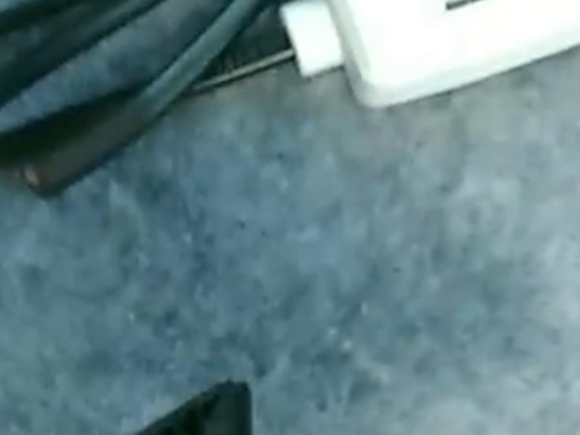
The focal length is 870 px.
Find the depth of the point at x=329, y=211. Use centimetres. Roughly is fine. Number only. -> 15
Find the depth of the point at x=202, y=167. Use centimetres. Roughly is fine. Number only. -> 15
Find the depth of the point at x=532, y=31. Use centimetres. Roughly is fine. Number only. -> 13
